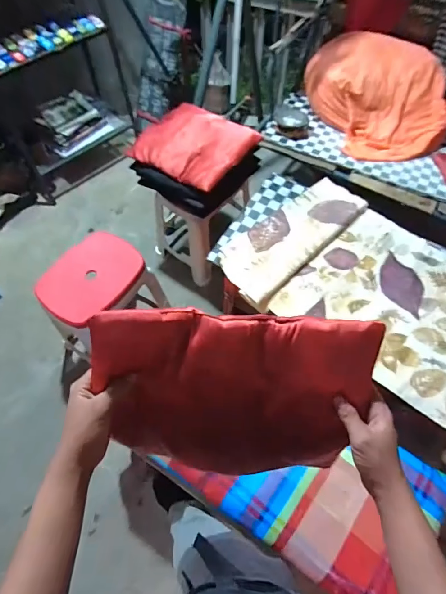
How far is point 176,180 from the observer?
47.67 inches

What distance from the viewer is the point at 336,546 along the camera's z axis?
2.746 ft

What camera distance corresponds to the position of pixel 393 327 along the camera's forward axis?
40.54 inches

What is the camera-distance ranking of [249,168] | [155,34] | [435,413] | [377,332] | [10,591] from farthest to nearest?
[155,34] > [249,168] > [435,413] > [377,332] > [10,591]

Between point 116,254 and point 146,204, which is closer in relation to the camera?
point 116,254

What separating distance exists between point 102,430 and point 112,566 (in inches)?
39.81

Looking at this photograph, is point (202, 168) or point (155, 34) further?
point (155, 34)

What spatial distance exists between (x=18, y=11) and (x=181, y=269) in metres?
1.181

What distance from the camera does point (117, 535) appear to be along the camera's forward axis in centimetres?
117.5

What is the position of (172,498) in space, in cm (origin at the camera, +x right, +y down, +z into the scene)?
(-16.3, 65.7, 117.4)

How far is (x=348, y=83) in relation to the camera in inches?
56.15

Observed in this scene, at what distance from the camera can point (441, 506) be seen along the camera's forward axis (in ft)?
2.904

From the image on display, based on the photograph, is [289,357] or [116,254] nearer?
[289,357]

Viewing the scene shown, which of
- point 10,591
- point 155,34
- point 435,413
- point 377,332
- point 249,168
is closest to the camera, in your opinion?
point 10,591

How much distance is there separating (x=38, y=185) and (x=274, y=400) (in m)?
1.741

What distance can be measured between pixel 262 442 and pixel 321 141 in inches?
53.91

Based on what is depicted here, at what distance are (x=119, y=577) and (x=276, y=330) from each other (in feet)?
3.703

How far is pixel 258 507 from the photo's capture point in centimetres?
87.0

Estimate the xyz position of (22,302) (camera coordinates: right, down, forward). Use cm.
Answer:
(-81.8, 2.1, 147.2)

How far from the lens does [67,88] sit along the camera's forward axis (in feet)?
5.719

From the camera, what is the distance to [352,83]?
1.422m

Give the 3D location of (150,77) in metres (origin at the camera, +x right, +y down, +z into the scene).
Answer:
(-0.372, -1.122, 1.845)

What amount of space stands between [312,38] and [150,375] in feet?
5.579
